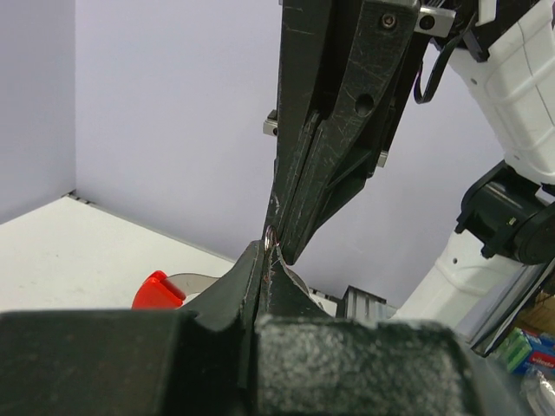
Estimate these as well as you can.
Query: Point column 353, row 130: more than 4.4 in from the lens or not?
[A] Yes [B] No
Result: [A] Yes
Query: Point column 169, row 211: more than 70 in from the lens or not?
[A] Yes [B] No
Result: [B] No
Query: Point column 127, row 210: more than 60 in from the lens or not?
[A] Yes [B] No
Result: [B] No
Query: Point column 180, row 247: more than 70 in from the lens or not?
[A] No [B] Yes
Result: [A] No
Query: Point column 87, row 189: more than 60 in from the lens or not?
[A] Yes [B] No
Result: [B] No
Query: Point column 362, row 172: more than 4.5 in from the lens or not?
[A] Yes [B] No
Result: [A] Yes
